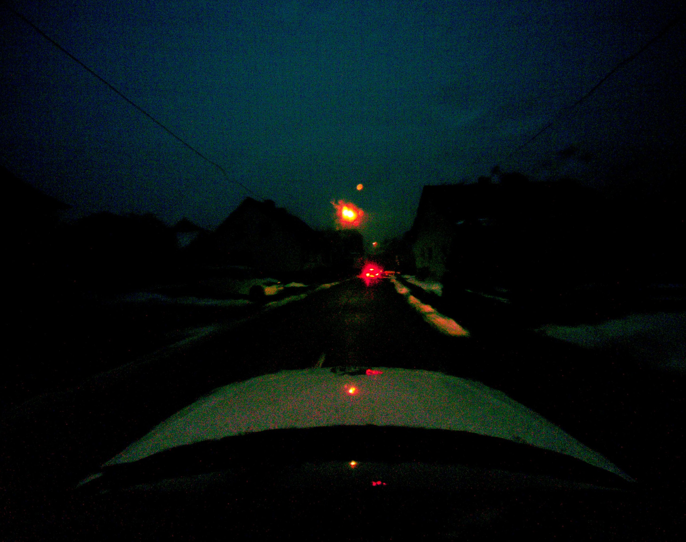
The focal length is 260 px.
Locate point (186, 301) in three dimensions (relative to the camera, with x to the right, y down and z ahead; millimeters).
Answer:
(-7469, 1452, 11901)

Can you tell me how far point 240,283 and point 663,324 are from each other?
14375mm

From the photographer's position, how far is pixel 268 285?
43.1 feet

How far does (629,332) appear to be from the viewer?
16.1 feet

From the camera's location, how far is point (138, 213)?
1393 cm

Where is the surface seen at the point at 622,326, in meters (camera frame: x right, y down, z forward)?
(5.54, 1.13, 5.18)

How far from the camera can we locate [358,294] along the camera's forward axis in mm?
14659

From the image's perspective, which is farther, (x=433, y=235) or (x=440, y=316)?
(x=433, y=235)

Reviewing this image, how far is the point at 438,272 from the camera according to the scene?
2285 centimetres

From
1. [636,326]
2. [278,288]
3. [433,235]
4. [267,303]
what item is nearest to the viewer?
[636,326]

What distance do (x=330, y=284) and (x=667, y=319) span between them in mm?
20825

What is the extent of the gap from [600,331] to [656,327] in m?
1.00

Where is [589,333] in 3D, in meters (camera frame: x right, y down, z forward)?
(4.66, 1.21, 4.94)

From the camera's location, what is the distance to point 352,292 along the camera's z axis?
16.4 m

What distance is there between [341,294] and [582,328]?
36.9 feet

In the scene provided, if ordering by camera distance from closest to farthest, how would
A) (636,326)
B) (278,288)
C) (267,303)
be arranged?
1. (636,326)
2. (267,303)
3. (278,288)

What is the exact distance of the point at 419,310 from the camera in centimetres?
876

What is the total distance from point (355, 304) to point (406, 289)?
20.0 feet

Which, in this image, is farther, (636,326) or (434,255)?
(434,255)

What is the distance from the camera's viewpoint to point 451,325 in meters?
6.08

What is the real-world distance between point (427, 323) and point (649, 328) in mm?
4197

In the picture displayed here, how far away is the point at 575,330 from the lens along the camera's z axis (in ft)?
17.0
